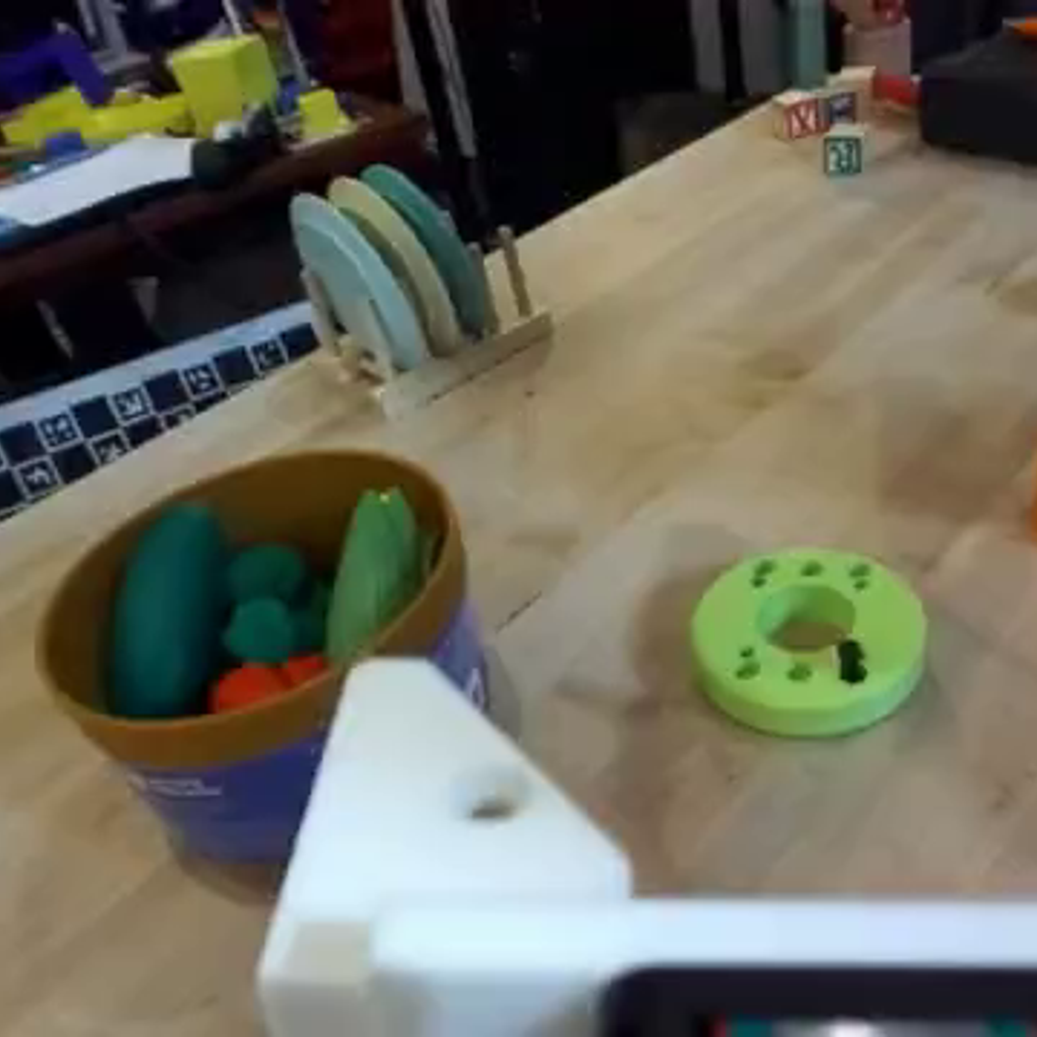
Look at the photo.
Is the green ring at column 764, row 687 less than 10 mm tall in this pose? no
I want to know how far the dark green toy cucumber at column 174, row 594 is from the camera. 363 mm
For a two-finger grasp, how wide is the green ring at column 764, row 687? 85 mm
